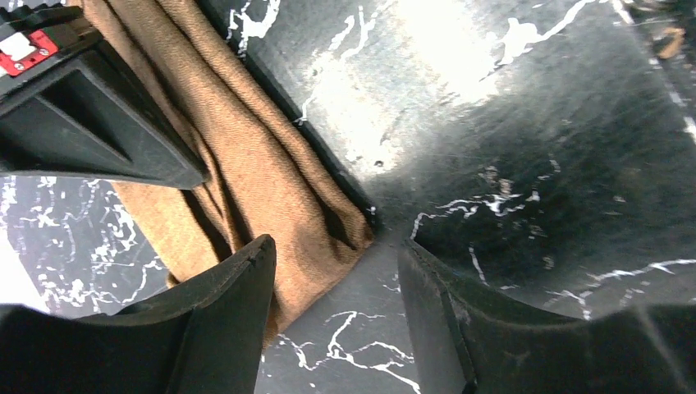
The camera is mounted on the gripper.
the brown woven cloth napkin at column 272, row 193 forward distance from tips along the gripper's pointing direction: 1.1 inches
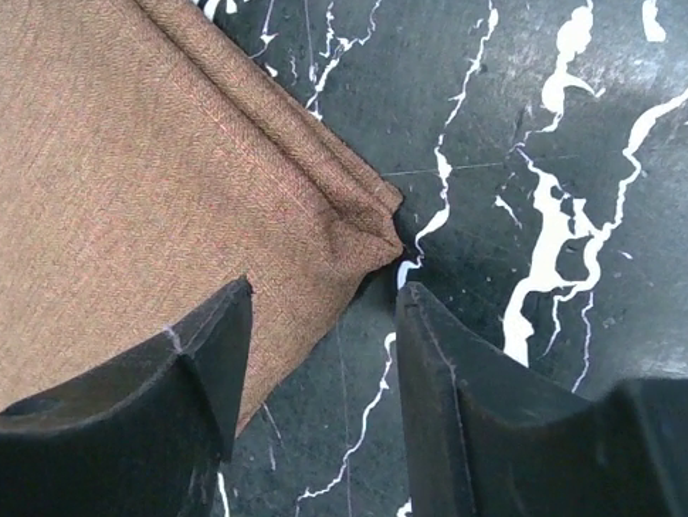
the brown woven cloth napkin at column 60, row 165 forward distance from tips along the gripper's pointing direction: 3.3 inches
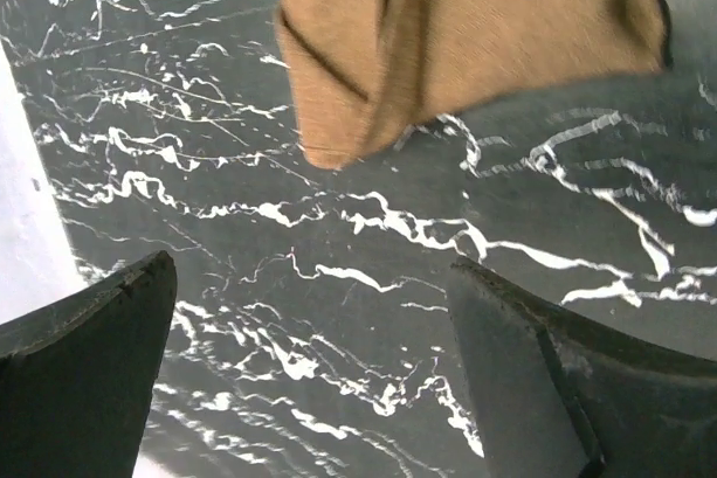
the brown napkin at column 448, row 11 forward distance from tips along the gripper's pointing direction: 4.2 inches
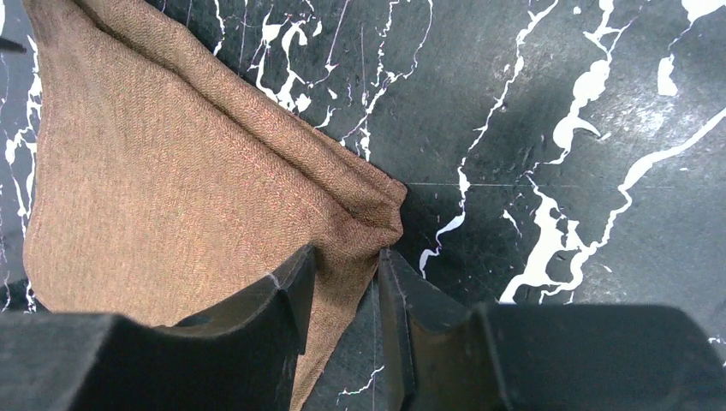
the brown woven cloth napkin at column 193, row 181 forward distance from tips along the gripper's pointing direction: 2.0 inches
